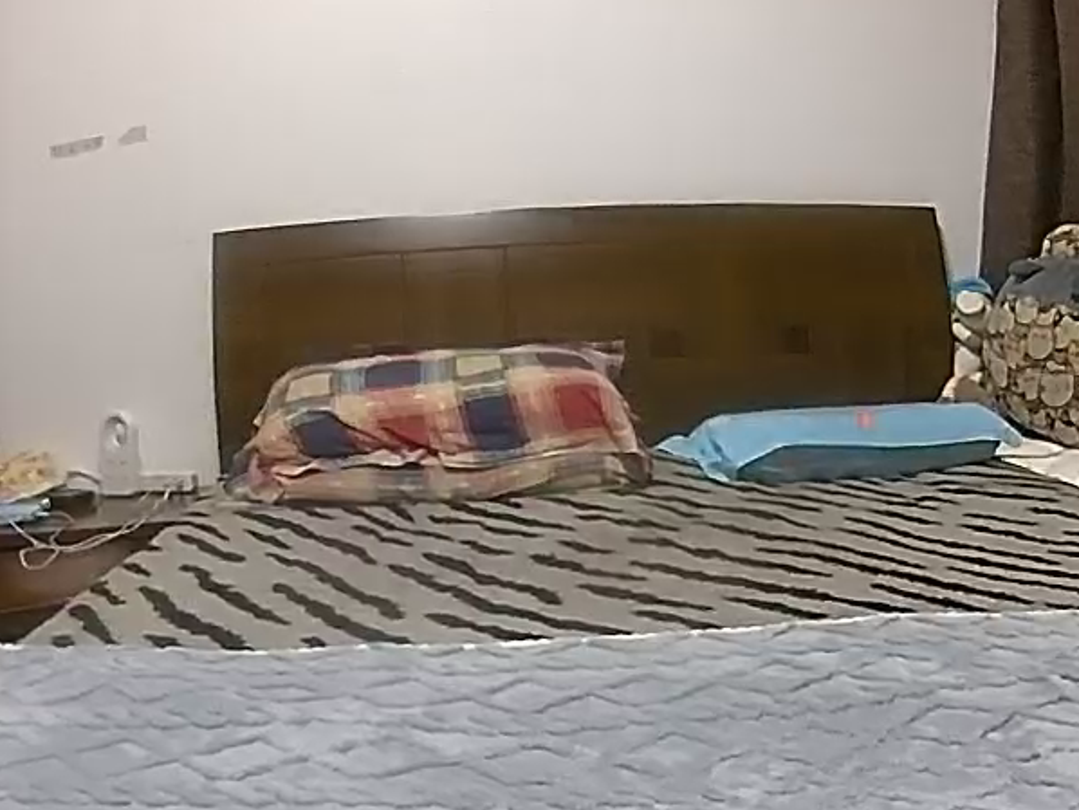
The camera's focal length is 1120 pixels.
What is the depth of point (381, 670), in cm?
91.0
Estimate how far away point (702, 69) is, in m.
2.095
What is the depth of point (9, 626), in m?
1.470
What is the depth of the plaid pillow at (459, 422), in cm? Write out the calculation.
Actual span ≈ 61.7 cm
Endpoints: (254, 434), (628, 413)
Span in pixels = sqrt((628 - 254)^2 + (434 - 413)^2) = 375 px
Depth = focal length * actual span / span in pixels = 1120 * 61.7 / 375 = 184.3 cm
